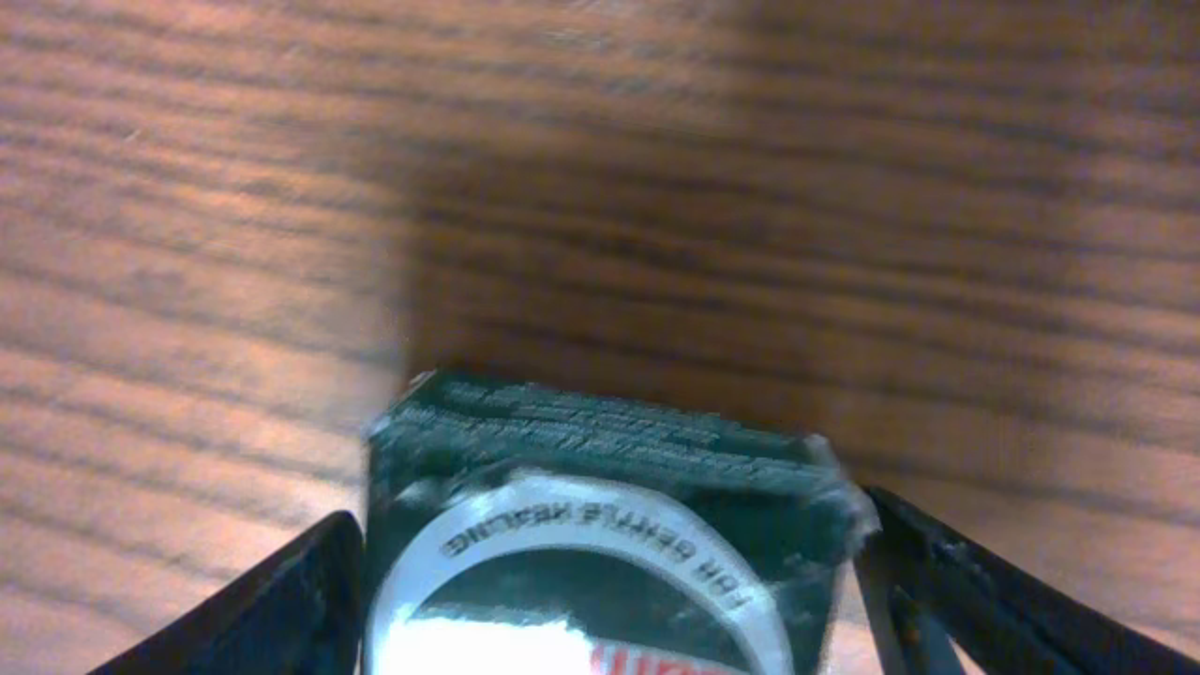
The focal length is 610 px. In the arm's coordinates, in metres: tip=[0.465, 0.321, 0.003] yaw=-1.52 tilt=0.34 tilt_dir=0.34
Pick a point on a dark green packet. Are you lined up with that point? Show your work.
Dark green packet: at (614, 537)
Spot straight below the gripper: (593, 558)
Gap right in the picture ≈ 0.005 m
Gap up in the picture ≈ 0.013 m
Picture right, in the arm's axes = (cos(yaw), sin(yaw)) = (cos(-1.52), sin(-1.52)) = (0.051, -0.999)
Picture up, in the arm's axes = (-sin(yaw), cos(yaw)) = (0.999, 0.051)
Move = gap right * picture right + gap up * picture up = 0.005 * (0.051, -0.999) + 0.013 * (0.999, 0.051) = (0.013, -0.004) m
Target = tip + move = (0.465, 0.321) + (0.013, -0.004) = (0.478, 0.317) m
Distance to move = sqrt(0.013^2 + (-0.004)^2) = 0.014 m
Lined up (within 0.02 m)? 0.014 < 0.02, so yes
